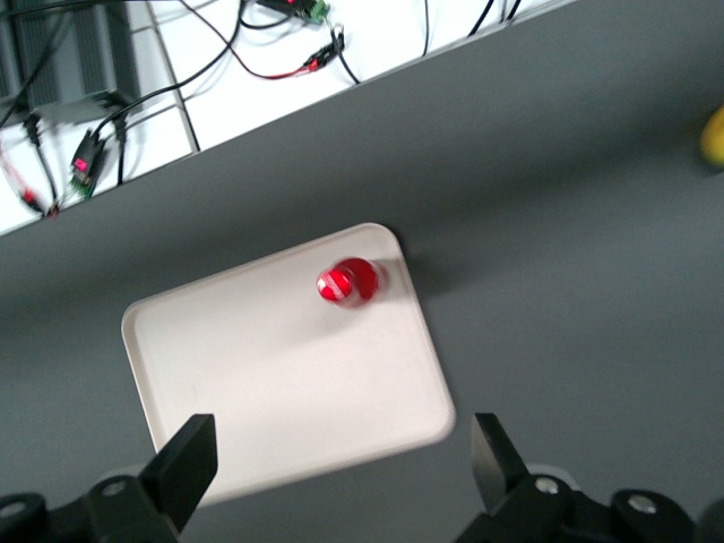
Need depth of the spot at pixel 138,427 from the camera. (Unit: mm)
Roughly 562 millimetres.
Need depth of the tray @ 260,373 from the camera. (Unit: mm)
Roughly 542 millimetres.
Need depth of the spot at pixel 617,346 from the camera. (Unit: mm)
Roughly 491 millimetres.
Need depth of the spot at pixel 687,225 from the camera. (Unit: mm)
Roughly 485 millimetres.
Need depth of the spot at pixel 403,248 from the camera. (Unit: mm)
Roughly 526 millimetres.
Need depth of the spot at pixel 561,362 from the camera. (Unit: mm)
Roughly 499 millimetres.
